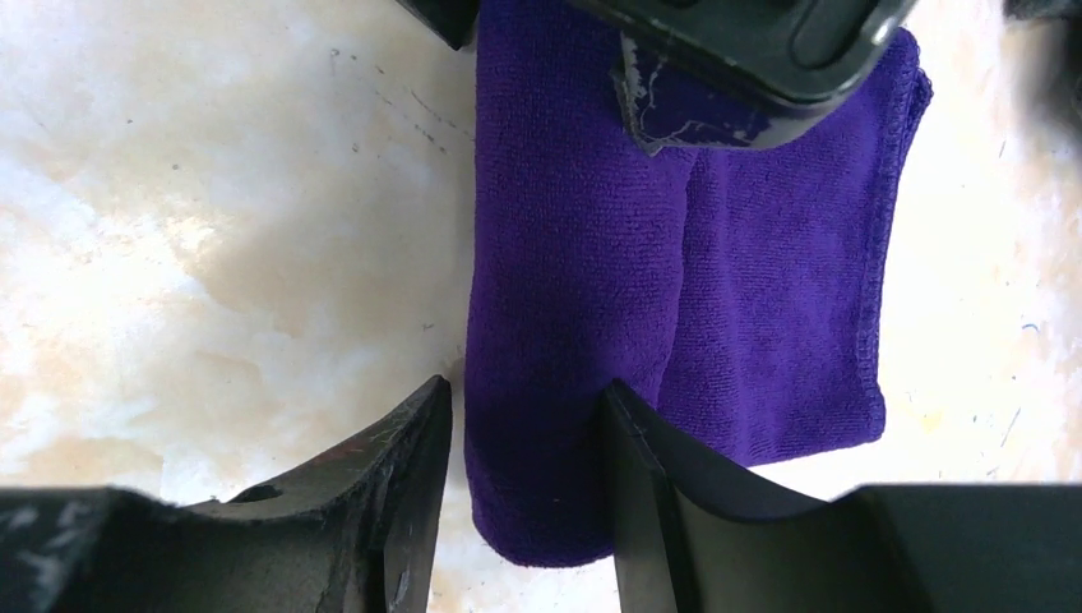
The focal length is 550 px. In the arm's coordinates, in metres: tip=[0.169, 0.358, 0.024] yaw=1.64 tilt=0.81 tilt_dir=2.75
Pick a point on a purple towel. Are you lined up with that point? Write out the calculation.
Purple towel: pixel (678, 275)
Spot straight below the gripper: (526, 386)
Error right in the image ≈ 0.030 m
Error up in the image ≈ 0.031 m
Image right, in the arm's axes = (cos(yaw), sin(yaw)) = (cos(1.64), sin(1.64)) = (-0.069, 0.998)
Image up, in the arm's axes = (-sin(yaw), cos(yaw)) = (-0.998, -0.069)
Move = error right × image right + error up × image up = 0.030 × (-0.069, 0.998) + 0.031 × (-0.998, -0.069) = (-0.033, 0.028) m
New position = tip + move = (0.169, 0.358) + (-0.033, 0.028) = (0.136, 0.386) m
Length of the move = √((-0.033)² + 0.028²) = 0.043 m
Lined up (within 0.02 m)? 0.043 ≥ 0.02, so no
